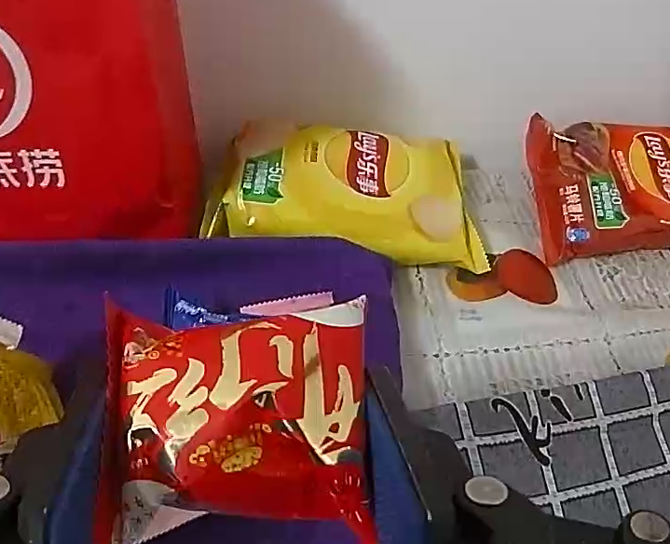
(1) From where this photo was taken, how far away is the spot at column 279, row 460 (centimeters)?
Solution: ~9.8 cm.
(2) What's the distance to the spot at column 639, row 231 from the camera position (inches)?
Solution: ~15.7 in.
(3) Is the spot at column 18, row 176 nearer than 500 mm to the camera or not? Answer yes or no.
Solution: Yes.
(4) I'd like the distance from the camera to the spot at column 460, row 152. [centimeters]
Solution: ~47.7 cm.
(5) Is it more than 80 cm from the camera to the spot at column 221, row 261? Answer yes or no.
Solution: No.
